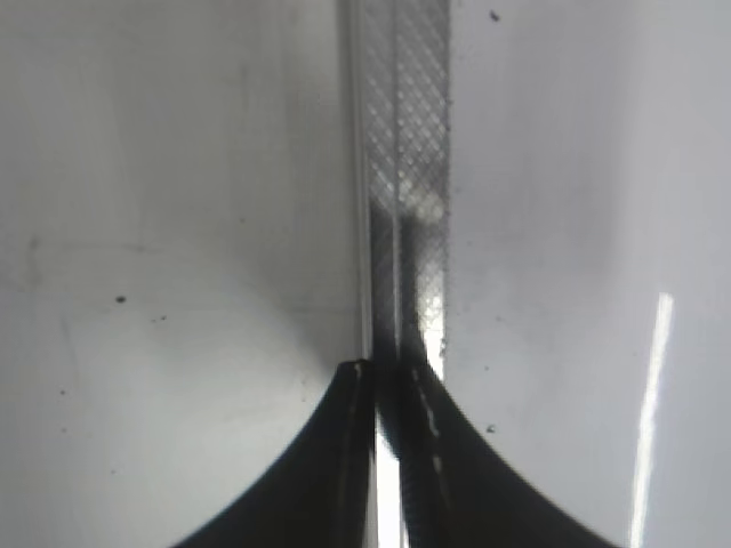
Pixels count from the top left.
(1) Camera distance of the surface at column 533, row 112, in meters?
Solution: 0.113 m
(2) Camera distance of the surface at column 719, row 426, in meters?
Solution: 0.146 m
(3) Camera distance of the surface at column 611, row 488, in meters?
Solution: 0.147 m
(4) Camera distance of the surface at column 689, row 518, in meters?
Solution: 0.154 m
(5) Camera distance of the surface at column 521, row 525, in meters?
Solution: 0.065 m
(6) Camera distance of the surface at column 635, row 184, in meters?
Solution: 0.121 m
